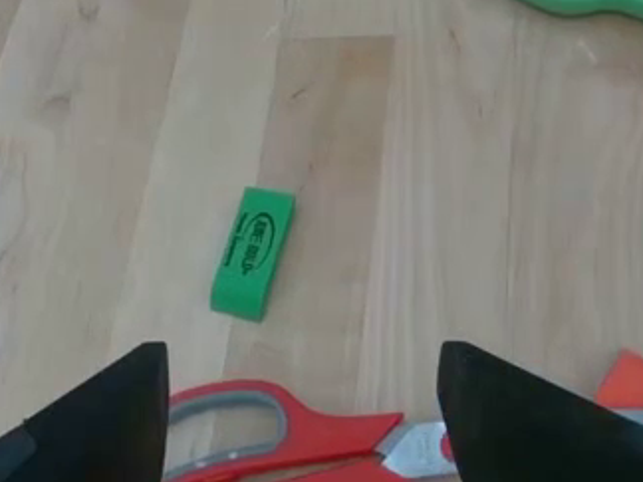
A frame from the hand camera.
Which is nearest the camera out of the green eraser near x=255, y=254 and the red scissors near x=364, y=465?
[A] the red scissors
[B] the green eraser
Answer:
[A]
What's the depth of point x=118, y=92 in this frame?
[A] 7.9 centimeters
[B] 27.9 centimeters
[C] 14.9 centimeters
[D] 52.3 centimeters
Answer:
[B]
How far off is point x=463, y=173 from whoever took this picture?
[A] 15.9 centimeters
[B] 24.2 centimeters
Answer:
[B]
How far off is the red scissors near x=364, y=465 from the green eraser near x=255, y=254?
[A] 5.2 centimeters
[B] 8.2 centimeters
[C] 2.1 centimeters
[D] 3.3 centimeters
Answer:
[B]
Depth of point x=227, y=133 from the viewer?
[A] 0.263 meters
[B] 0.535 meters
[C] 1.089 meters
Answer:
[A]
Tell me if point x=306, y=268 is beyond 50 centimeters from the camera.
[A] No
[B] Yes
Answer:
[A]
